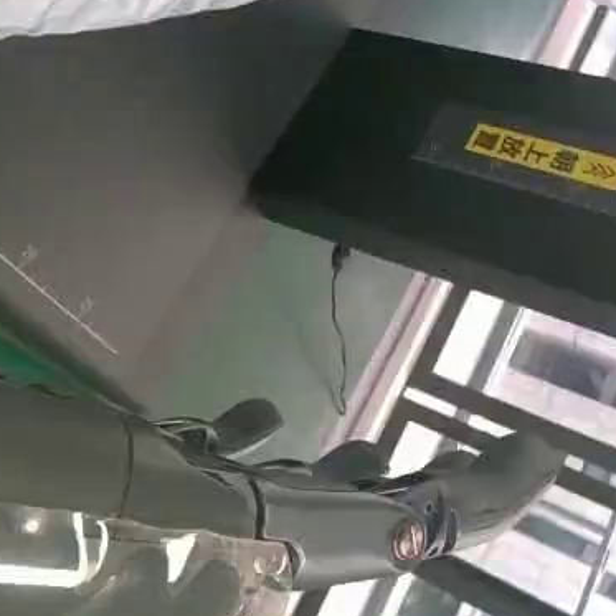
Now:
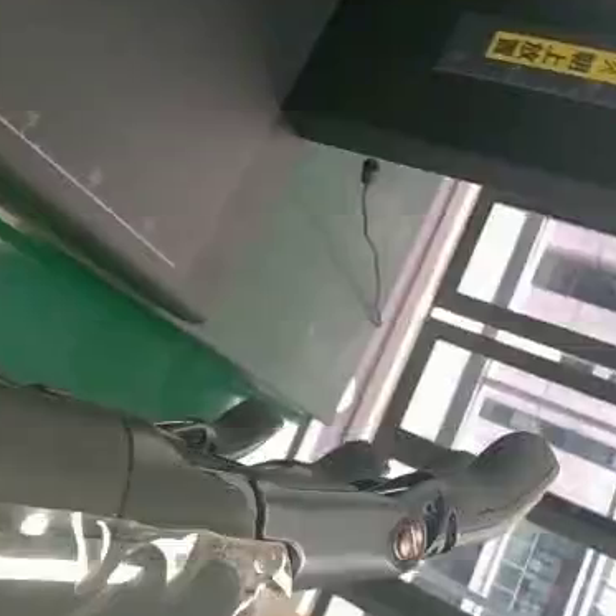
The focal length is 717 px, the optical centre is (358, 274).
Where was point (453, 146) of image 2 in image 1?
[426, 240]
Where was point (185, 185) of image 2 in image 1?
[135, 265]
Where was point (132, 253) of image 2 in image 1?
[68, 336]
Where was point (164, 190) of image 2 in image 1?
[109, 269]
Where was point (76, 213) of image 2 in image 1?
[3, 292]
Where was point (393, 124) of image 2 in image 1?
[364, 212]
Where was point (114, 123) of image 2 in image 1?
[56, 195]
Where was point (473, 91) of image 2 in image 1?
[450, 184]
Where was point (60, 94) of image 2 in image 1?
out of view
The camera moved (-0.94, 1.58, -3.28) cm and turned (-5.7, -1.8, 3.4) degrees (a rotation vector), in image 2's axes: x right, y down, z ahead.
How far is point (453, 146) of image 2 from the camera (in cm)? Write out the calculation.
Match in image 1: (426, 240)
Lens distortion: small
Without the rotation = (426, 240) rotated by (5.7, 1.8, -3.4) degrees = (445, 163)
Parallax in y = 163 - 146 = 17 px
Pixels from centre = 163 - 274 = -111 px
Depth = (focal length * move down - pixels from centre * move ahead) / parallax = (717 * 1.58 - (-111) * (-3.28)) / 17 = (1132.86 - 364.08) / 17 = 768.78 / 17 = 45.2 cm
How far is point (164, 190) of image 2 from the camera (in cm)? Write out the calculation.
Match in image 1: (109, 269)
Lens distortion: small
Without the rotation = (109, 269) rotated by (5.7, 1.8, -3.4) degrees = (131, 212)
Parallax in x = 131 - 164 = -33 px
Pixels from centre = 131 - 358 = -227 px
Depth = (focal length * move right - pixels from centre * move ahead) / parallax = (717 * (-0.94) - (-227) * (-3.28)) / (-33) = (-673.98 - 744.56) / (-33) = -1418.54 / (-33) = 43.0 cm
